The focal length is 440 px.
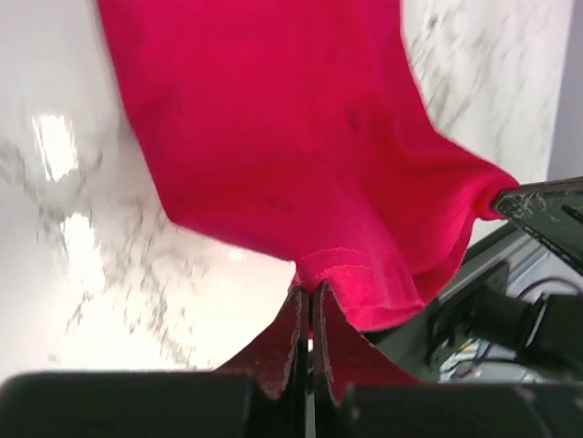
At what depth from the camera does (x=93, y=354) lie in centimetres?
20.8

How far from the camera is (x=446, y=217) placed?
251 millimetres

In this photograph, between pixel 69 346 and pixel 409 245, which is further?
pixel 409 245

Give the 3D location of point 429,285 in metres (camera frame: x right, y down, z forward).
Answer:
(0.078, 0.037, 0.241)

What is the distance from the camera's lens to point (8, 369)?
0.184 m

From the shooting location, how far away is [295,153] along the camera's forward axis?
25.1cm

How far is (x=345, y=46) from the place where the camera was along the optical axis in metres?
0.267

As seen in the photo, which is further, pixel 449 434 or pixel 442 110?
pixel 442 110

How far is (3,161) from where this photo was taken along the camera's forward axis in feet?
0.558

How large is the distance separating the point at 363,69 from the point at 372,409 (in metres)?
0.269

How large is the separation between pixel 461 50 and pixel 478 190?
0.192 meters

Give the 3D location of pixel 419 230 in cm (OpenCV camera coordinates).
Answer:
(7.3, 0.7, 24.7)

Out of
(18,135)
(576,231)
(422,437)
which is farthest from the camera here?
(576,231)

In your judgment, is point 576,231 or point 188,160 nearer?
point 188,160

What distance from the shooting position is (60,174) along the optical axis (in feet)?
0.605

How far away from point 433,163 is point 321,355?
206mm

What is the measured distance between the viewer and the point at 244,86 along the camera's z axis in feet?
0.763

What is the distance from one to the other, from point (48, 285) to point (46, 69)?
0.285ft

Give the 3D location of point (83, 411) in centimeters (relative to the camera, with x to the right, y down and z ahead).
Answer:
(-1.5, 1.4, 3.2)

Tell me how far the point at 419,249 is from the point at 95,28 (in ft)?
0.617

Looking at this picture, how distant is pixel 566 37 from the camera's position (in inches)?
22.47

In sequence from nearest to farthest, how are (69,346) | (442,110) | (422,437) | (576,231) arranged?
1. (422,437)
2. (69,346)
3. (576,231)
4. (442,110)

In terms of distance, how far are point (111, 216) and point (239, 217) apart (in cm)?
5.8
